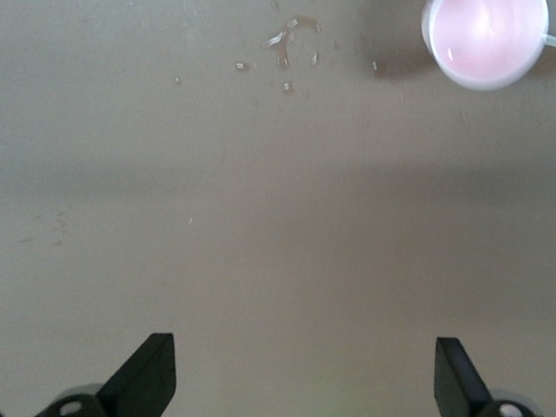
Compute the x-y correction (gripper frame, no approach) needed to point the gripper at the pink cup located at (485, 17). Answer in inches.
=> 4.8 in right, 7.0 in up.
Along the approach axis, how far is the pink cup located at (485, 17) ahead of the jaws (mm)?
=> Approximately 177 mm.
